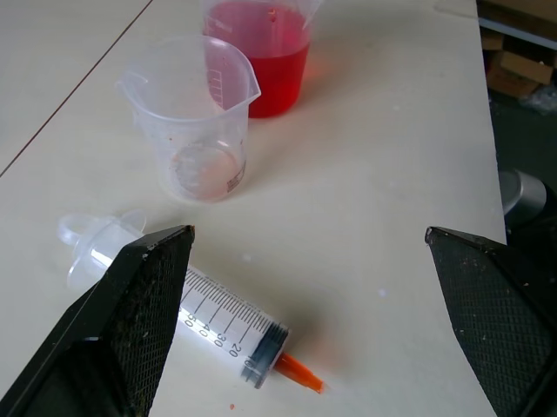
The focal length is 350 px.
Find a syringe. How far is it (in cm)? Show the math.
Location: (244, 334)
Opposite edges: (229, 367), (265, 314)
Span in pixels = sqrt((265 - 229)^2 + (367 - 314)^2) = 64 px
Real span ≈ 3.3 cm
Distance from the camera = focal length * real span / span in pixels = 350 * 3.3 / 64 = 18.0 cm
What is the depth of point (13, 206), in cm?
23.7
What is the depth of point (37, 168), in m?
0.257
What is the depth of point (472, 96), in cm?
35.2
